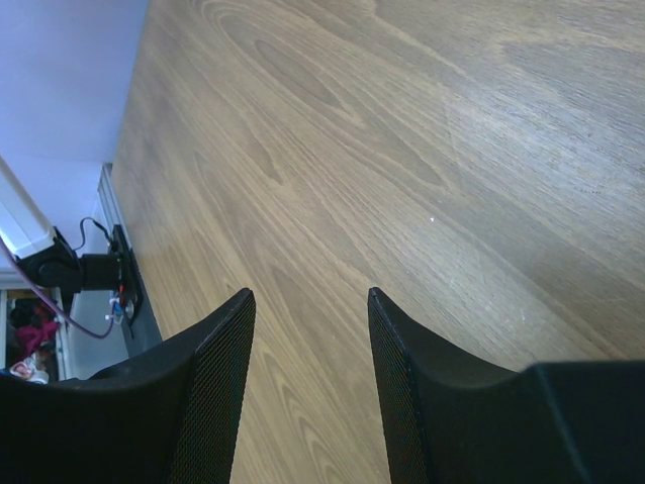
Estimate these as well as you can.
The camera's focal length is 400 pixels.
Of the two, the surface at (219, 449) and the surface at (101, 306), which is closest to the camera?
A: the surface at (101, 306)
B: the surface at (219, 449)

B

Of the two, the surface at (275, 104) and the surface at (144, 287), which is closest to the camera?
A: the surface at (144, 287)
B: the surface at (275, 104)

B

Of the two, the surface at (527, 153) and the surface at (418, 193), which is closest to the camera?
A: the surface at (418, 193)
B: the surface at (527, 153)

B

